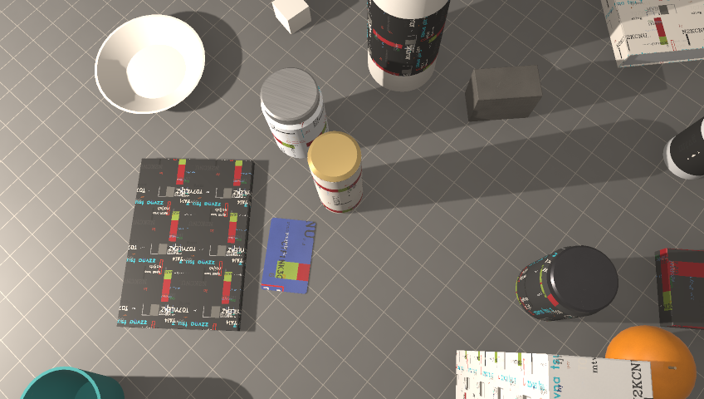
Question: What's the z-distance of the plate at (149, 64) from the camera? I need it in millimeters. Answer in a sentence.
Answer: The camera is separated from the plate at (149, 64) by 691 mm.

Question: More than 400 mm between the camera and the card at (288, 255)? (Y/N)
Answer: Y

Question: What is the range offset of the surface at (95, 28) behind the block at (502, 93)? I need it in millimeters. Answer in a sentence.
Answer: The distance from the camera to the surface at (95, 28) minus the distance to the block at (502, 93) comes out to 112 mm.

